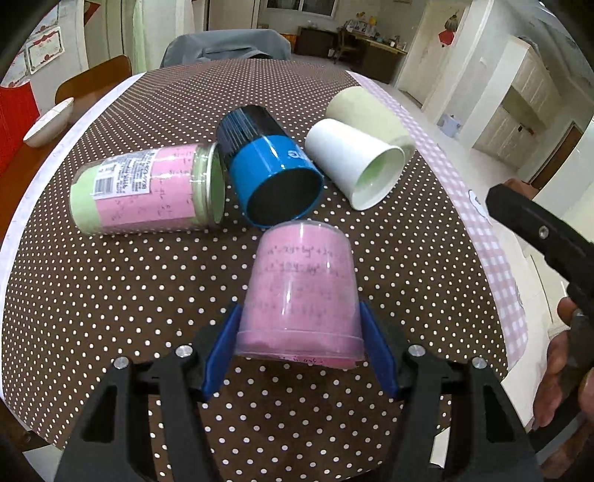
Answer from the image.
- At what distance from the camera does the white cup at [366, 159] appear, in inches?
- 6.7 inches from the camera.
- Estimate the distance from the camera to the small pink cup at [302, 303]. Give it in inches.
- The depth is 3.6 inches.
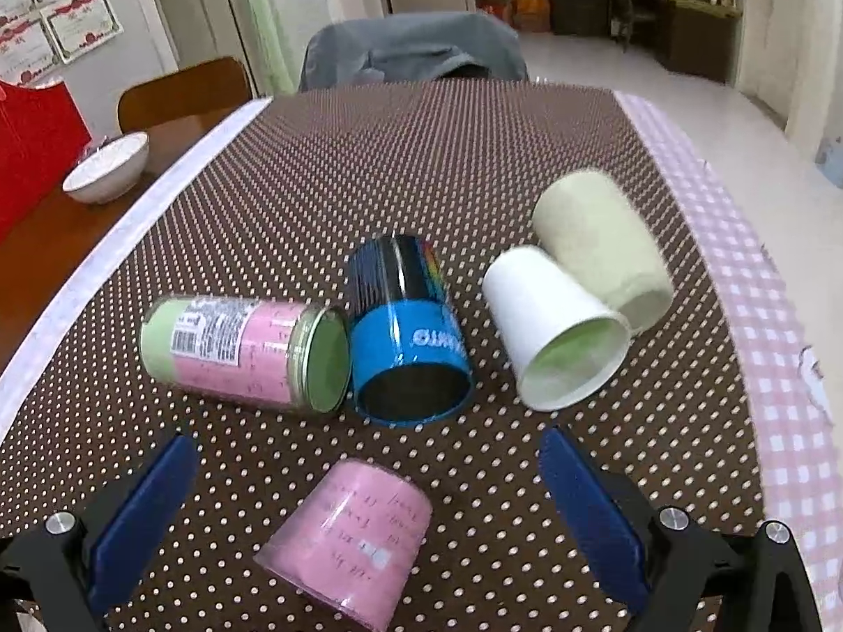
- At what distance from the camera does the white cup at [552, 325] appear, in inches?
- 8.1 inches from the camera.
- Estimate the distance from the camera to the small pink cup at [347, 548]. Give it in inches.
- The depth is 6.2 inches.
